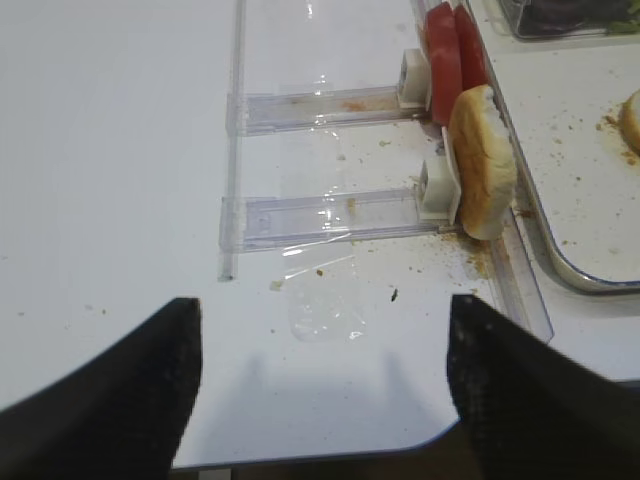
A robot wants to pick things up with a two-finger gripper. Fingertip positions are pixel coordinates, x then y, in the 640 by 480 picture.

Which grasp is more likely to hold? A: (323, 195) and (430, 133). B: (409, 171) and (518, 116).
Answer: B

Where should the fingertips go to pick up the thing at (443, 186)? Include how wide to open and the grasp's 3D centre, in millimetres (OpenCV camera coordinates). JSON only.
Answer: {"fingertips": [[412, 174], [533, 166]], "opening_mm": 67, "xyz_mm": [85, -26, 277]}

